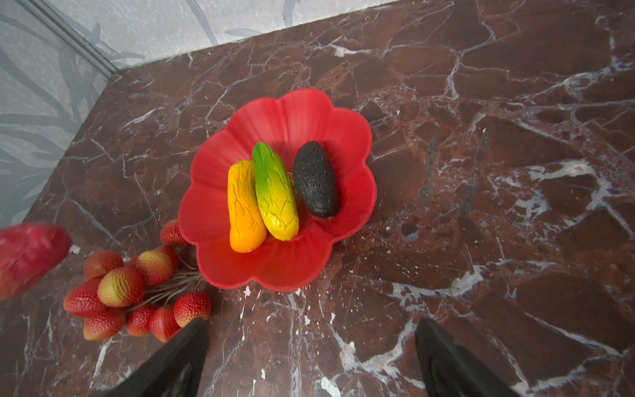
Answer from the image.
If the camera were pointing due south, would the marble located at (490, 90) be east or west of the dark avocado located at (314, 174)?
west

Suppose a coordinate system puts the dark avocado located at (314, 174) at a higher x than the marble located at (490, 90). Toward which image side, right or left, does x increase?
left

In pixel coordinates with the origin at the top-left and y increasing downward, which has the larger y value: the marble located at (490, 90) or the dark avocado located at (314, 174)?
the dark avocado

If the picture were flipped upside down, would the marble located at (490, 90) be above the dark avocado located at (314, 174)?
no

